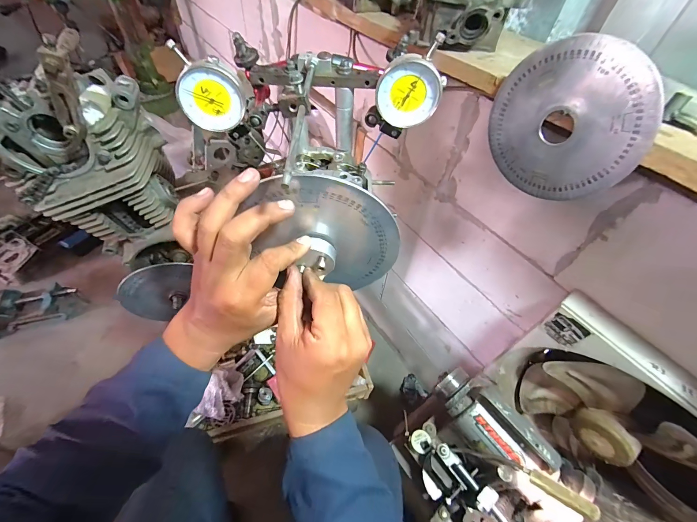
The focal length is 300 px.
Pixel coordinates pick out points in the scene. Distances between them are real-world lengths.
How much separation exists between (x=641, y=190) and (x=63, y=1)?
7.287ft

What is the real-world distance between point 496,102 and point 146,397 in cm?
50.1

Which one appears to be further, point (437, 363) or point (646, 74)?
point (437, 363)

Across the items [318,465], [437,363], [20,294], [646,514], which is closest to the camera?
[318,465]

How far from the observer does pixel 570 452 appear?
2.060 feet

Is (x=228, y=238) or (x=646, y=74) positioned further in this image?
(x=646, y=74)

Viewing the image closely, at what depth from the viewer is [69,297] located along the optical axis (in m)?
1.28

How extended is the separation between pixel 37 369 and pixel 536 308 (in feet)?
5.71

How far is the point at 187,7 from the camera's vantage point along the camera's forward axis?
5.546 feet

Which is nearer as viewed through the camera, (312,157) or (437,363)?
(312,157)

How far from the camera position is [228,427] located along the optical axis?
76.4 centimetres

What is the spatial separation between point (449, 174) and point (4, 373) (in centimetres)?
175.1

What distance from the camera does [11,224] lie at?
142.0cm

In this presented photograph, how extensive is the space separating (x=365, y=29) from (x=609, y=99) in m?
0.40

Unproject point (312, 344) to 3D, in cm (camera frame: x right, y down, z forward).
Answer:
(-2.8, 6.6, 23.7)

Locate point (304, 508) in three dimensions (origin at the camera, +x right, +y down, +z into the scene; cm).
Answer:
(-3.9, 21.9, 26.8)

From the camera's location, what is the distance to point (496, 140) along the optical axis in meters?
0.40

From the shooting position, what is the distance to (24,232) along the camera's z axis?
1381 millimetres

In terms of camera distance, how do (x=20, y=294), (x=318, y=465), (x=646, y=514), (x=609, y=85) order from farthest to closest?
(x=20, y=294) → (x=646, y=514) → (x=609, y=85) → (x=318, y=465)

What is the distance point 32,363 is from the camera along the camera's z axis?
1203 millimetres

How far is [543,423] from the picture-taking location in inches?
27.44

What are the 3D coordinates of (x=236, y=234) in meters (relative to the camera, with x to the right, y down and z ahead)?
(-0.078, -0.019, 0.212)

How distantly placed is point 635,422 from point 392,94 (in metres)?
0.65
